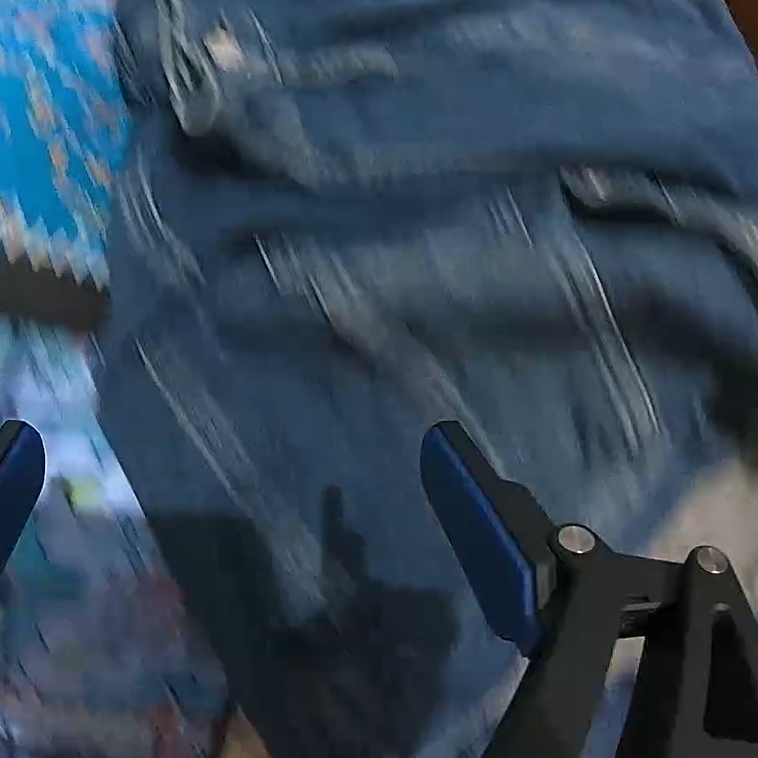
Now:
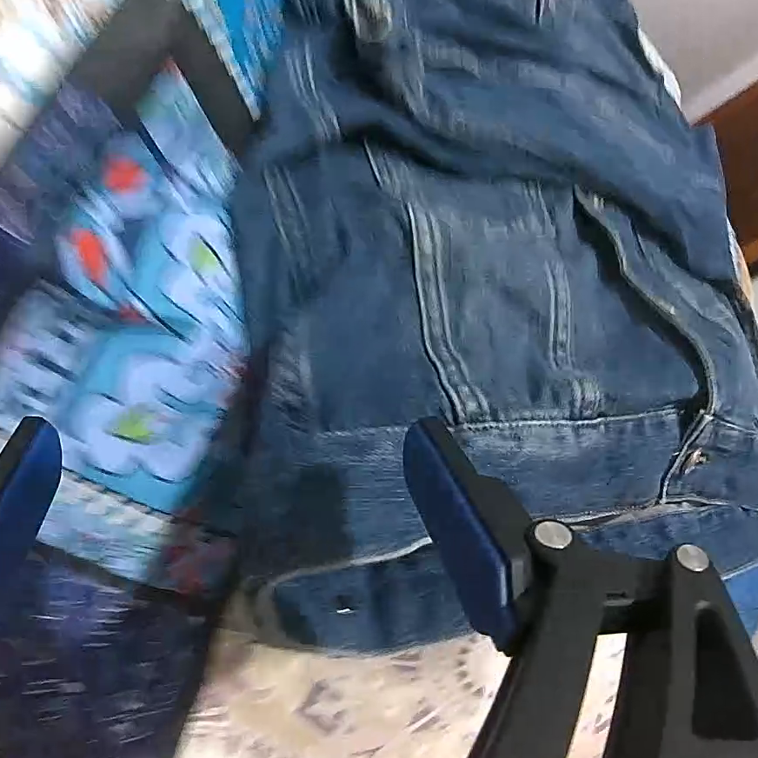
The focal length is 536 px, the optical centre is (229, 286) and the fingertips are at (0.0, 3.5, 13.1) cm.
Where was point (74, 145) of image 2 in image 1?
out of view
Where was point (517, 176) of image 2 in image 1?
[476, 188]
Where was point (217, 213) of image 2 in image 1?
[84, 430]
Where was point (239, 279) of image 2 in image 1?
[131, 493]
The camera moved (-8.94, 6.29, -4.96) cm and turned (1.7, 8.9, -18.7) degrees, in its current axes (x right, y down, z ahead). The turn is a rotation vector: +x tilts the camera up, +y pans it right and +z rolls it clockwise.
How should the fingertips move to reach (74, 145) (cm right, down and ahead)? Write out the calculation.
Match in image 1: out of view, so can't triangulate
Depth by eye ≈ 17.1 cm
Right of the camera ≈ -5.3 cm
Down from the camera ≈ -4.7 cm
Offset = (right, down, depth) - fingertips = (-5.3, -4.7, 17.1) - (0.0, 3.5, 13.1) = (-5.3, -8.2, 4.0) cm
Is that point where the fingertips would close? no
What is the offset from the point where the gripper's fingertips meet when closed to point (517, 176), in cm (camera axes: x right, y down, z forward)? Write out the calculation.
Match in image 1: (476, 188)
Lens distortion: too large to triangulate
Depth by eye ≈ 27.1 cm
Right of the camera ≈ 16.5 cm
Down from the camera ≈ -6.3 cm
Offset = (right, down, depth) - fingertips = (16.5, -6.3, 27.1) - (0.0, 3.5, 13.1) = (16.5, -9.8, 14.0) cm
Is that point where the fingertips would close? no
